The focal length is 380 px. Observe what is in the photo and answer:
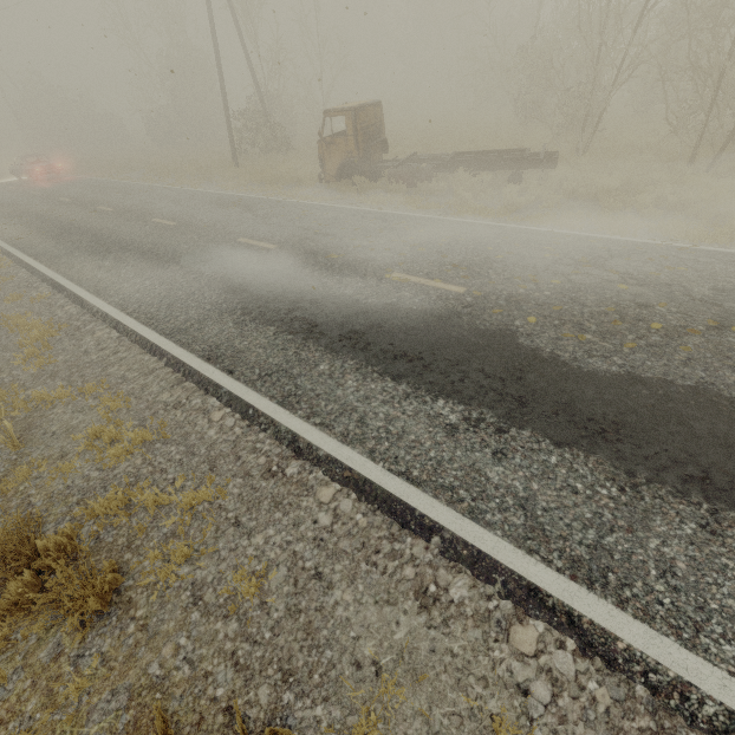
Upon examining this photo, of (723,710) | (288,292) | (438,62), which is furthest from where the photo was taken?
(438,62)

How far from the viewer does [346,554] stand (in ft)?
10.8

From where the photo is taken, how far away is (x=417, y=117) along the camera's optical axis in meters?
29.6

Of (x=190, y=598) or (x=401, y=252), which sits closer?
(x=190, y=598)

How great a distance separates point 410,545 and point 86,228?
592 inches

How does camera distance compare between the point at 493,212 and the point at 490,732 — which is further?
the point at 493,212

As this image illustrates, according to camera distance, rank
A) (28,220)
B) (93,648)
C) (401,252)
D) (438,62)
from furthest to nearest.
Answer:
(438,62)
(28,220)
(401,252)
(93,648)

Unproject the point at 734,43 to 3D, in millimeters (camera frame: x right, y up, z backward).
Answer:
(9027, 7981, -9388)

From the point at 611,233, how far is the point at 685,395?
5.34 metres

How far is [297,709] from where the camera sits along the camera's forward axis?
8.26ft

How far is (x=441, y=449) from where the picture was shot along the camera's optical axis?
386 centimetres

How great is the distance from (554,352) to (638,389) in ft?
3.19

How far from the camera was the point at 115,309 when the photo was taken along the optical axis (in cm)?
756

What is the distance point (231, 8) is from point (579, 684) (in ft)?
86.5

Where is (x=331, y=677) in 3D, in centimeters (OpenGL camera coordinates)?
(-25, -217, -263)

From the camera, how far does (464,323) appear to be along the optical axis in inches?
218

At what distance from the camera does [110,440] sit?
4.75 metres

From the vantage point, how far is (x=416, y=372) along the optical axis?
189 inches

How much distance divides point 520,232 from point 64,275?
11087 mm

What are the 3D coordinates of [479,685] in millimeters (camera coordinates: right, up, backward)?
(743, -2120, -2516)

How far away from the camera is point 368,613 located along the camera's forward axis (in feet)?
9.59

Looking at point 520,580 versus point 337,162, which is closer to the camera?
point 520,580
